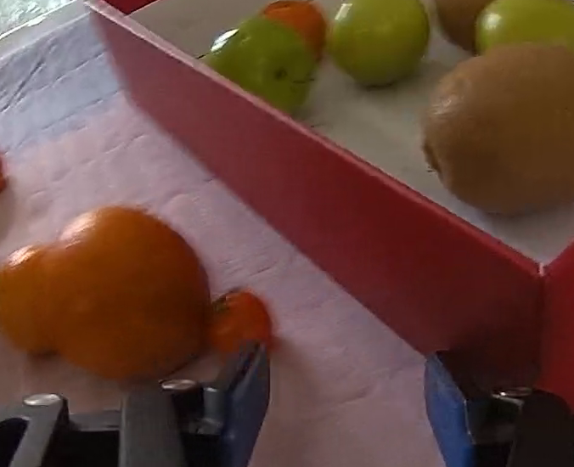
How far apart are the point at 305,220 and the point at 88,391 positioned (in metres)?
0.09

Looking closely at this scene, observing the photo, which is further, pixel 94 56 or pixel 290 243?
pixel 94 56

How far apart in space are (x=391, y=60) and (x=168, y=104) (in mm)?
101

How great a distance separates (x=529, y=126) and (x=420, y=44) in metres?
0.11

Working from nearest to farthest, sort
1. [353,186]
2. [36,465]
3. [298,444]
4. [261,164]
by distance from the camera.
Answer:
[36,465] < [353,186] < [298,444] < [261,164]

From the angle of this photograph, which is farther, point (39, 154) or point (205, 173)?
point (39, 154)

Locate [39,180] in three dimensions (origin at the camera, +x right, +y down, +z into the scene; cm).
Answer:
(-13.2, -2.7, 32.0)

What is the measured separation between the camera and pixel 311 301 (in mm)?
208

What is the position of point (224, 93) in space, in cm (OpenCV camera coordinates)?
(-2.0, -4.4, 19.8)

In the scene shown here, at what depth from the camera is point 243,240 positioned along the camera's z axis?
0.783 ft

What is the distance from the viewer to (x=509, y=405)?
0.09 m

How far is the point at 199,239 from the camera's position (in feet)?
0.81

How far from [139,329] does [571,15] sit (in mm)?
194

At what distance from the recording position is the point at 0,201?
1.044ft

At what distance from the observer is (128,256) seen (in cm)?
18.9

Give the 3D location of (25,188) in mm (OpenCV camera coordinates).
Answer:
(-140, -23, 318)

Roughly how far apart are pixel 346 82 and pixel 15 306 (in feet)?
0.60

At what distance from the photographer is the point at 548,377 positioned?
118 mm

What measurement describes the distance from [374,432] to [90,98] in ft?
0.95

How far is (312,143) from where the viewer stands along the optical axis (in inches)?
6.22

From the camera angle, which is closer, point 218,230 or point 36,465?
point 36,465

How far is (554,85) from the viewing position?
0.18m

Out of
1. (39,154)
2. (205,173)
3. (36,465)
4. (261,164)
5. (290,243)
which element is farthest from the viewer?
(39,154)
